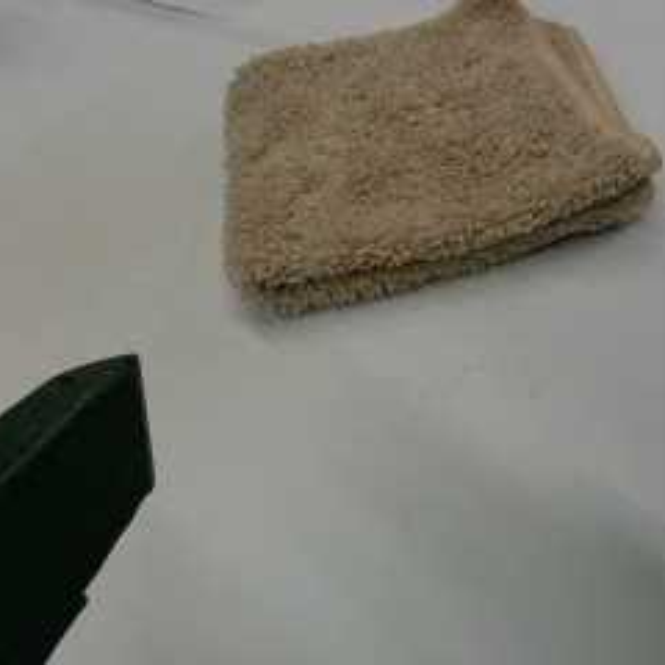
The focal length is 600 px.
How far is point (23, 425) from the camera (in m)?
0.07
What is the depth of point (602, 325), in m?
0.16
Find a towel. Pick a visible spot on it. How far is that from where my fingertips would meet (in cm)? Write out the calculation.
Where the fingertips would meet: at (431, 367), depth: about 11.2 cm
Towel: at (428, 153), depth: about 19.3 cm
Ahead = object depth - fingertip depth = 19.3 - 11.2 = 8.1 cm
Right of the fingertips: about 0.5 cm
Down from the fingertips: about -6.4 cm
Straight-line distance = sqrt(ahead^2 + right^2 + down^2) = sqrt(8.1^2 + 0.5^2 + (-6.4)^2) = 10.3 cm
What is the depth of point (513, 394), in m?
0.15
